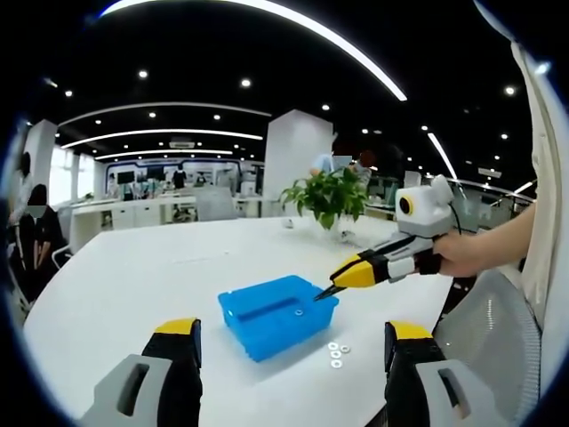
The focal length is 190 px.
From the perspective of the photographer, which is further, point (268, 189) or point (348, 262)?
point (268, 189)

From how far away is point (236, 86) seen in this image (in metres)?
2.255

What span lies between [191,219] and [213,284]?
13.922 ft

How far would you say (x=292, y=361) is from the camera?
0.716 feet

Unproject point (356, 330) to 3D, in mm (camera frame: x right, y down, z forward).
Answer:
(106, 174, 288)

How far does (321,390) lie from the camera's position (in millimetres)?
169

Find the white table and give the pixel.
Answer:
[133,277]

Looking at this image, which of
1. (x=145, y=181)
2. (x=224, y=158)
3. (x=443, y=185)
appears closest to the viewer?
(x=443, y=185)

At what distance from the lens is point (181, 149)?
14.031 ft

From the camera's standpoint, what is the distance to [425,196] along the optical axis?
18.9 centimetres

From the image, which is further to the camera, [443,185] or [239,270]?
[239,270]

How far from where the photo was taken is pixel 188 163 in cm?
444.2

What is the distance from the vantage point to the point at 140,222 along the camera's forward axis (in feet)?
6.191

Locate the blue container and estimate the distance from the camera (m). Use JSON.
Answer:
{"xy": [276, 317], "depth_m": 0.314}

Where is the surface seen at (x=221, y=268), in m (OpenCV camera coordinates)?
(-0.207, 0.101, 0.490)

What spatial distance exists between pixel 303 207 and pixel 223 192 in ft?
4.317

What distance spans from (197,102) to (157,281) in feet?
12.184

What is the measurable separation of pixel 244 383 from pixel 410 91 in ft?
10.233

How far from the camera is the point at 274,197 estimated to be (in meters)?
3.408
